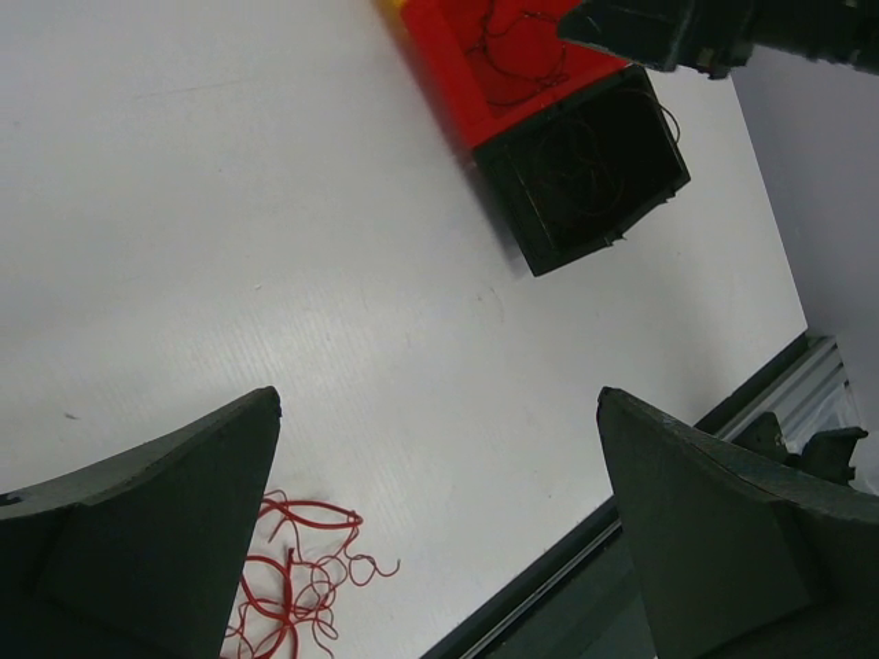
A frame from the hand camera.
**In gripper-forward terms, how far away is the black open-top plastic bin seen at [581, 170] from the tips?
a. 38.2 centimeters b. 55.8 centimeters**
a

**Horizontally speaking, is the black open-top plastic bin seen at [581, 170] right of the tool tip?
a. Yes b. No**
a

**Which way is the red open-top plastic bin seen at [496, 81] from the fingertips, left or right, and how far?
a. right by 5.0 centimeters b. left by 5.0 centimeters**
a

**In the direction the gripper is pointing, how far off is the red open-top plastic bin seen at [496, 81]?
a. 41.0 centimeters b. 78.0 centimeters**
a

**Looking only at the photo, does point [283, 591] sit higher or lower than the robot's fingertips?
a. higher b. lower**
b

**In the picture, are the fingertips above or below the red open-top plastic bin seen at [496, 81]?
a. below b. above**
a

